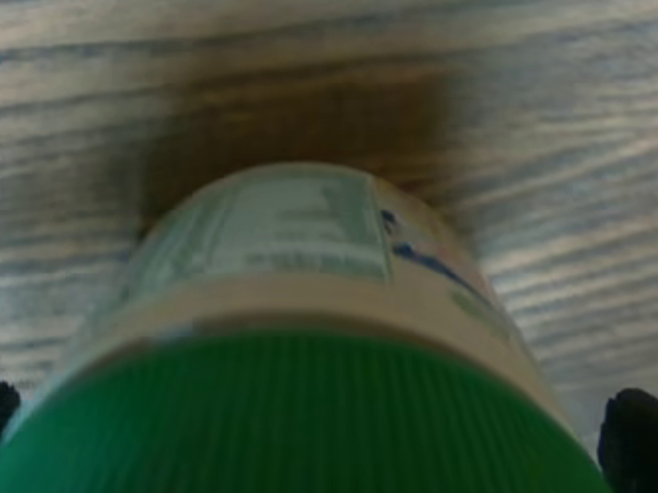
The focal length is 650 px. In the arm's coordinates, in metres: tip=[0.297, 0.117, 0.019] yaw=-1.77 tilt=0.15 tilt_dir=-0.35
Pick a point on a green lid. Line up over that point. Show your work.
Green lid: pixel (290, 434)
Going straight down, the gripper lands at: (310, 326)
Error right in the picture ≈ -0.002 m
Error up in the picture ≈ 0.026 m, after correcting for the viewing angle (in raw pixels, the point is below the landing spot)
Picture right, in the arm's axes = (cos(yaw), sin(yaw)) = (cos(-1.77), sin(-1.77)) = (-0.198, -0.980)
Picture up, in the arm's axes = (-sin(yaw), cos(yaw)) = (0.980, -0.198)
Move = error right × picture right + error up × picture up = -0.002 × (-0.198, -0.980) + 0.026 × (0.980, -0.198) = (0.026, -0.003) m
New position = tip + move = (0.297, 0.117) + (0.026, -0.003) = (0.323, 0.114) m
Distance to move = √(0.026² + (-0.003)²) = 0.026 m
Already lined up (within 0.02 m)? 0.026 ≥ 0.02, so no
